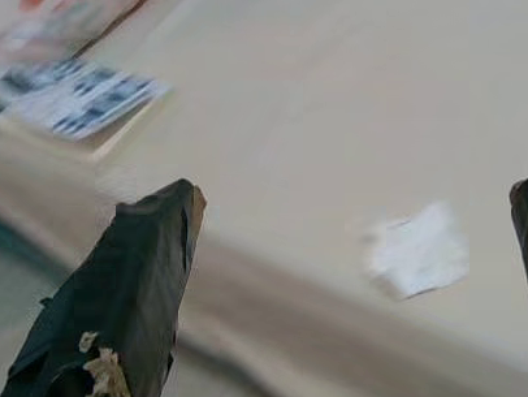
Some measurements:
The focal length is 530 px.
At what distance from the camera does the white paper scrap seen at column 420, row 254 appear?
roughly 47.1 cm
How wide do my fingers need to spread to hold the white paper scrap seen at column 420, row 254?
roughly 9.2 cm
